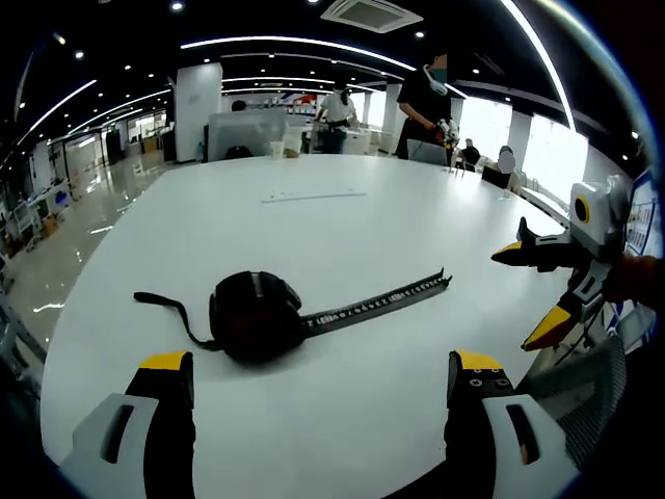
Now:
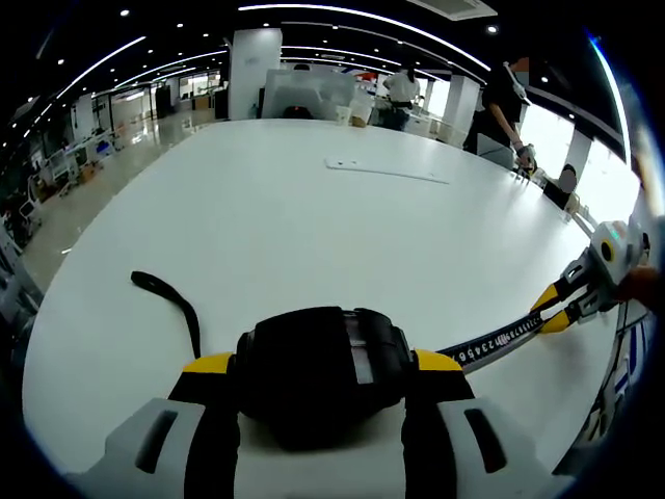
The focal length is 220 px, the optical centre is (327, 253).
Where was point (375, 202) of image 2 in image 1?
[298, 222]
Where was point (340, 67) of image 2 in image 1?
[279, 93]
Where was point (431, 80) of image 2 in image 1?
[368, 93]
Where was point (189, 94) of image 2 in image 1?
[138, 136]
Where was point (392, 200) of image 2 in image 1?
[312, 218]
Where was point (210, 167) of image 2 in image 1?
[173, 214]
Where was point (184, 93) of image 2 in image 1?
[133, 136]
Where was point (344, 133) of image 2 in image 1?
[277, 167]
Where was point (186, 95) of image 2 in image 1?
[135, 138]
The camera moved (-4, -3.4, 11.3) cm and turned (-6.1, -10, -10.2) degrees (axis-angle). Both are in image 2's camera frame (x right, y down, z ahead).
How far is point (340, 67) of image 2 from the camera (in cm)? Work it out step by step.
In image 1: (279, 93)
Lens distortion: too large to triangulate
Depth by eye ~ 442.7 cm
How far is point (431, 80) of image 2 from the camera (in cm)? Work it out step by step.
In image 1: (368, 93)
Lens distortion: too large to triangulate
Depth by eye ~ 421.0 cm
